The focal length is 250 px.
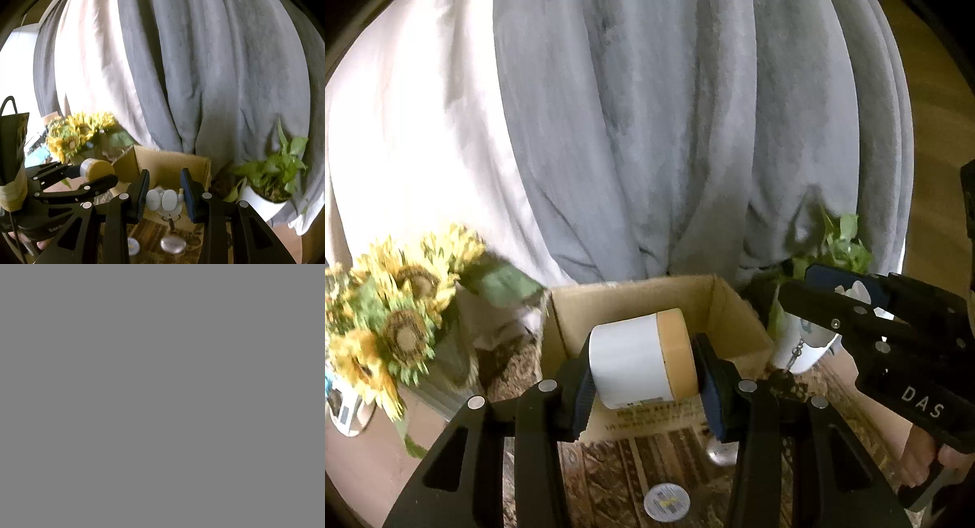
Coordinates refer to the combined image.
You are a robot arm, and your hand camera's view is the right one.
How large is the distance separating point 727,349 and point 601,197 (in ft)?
0.846

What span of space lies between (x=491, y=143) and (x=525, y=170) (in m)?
0.069

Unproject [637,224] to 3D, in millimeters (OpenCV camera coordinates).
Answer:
(-13, -71, 339)

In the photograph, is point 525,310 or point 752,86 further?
point 525,310

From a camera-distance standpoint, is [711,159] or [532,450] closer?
[532,450]

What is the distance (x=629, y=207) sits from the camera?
0.319m

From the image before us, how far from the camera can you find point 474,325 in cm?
36.0

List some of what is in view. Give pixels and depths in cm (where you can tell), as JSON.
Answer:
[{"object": "open cardboard box", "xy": [725, 312], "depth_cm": 32.4}, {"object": "tan lid", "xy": [678, 355], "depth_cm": 8.3}, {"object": "round tin", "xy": [667, 499]}]

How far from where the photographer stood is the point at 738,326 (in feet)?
0.955

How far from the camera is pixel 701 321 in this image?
37.6 cm

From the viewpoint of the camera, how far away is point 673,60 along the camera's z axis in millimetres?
228

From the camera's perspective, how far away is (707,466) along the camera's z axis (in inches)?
9.21

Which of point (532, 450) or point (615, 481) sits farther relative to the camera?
point (615, 481)

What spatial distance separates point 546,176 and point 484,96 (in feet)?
0.562

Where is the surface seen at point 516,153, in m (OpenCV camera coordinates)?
(-0.191, -0.178, 0.298)

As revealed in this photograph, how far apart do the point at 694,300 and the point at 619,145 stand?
0.232 metres

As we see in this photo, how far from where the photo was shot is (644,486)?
213 millimetres

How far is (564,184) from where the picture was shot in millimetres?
275
